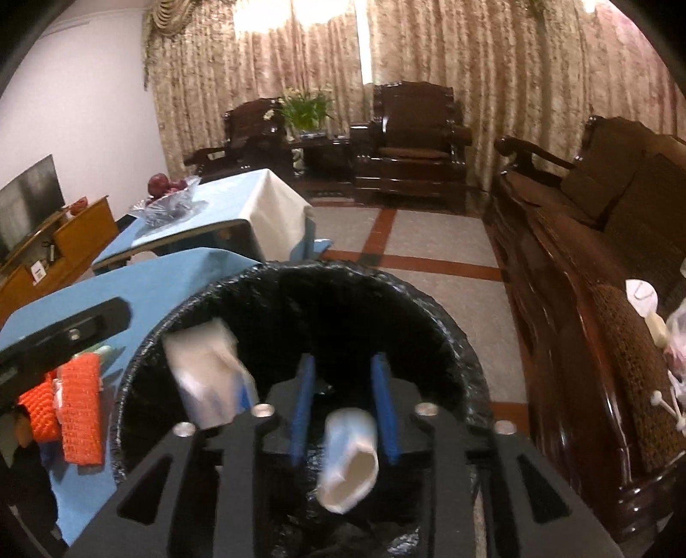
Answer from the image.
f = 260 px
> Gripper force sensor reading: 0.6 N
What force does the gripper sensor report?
The gripper sensor reports a force of 0.6 N.
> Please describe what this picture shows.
The picture shows a living room with dark wooden furniture and cloth-covered tables, seen from above a black-lined bin into which a gripper with blue-tipped fingers is reaching or releasing items.
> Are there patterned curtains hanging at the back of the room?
Yes, patterned curtains hang along the back of the room.
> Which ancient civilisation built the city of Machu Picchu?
Machu Picchu was built by the Inca civilisation.
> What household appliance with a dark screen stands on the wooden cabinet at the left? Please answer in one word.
Television
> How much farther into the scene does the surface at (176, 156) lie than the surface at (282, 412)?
278.5 centimetres
